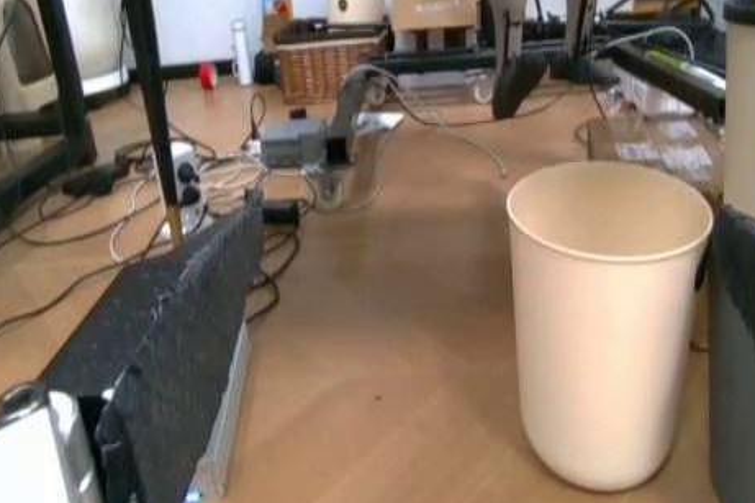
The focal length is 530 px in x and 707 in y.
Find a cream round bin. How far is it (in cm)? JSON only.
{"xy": [606, 233], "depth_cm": 70.2}
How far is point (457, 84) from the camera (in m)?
2.014
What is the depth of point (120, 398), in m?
0.066
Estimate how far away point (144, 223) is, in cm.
131.2
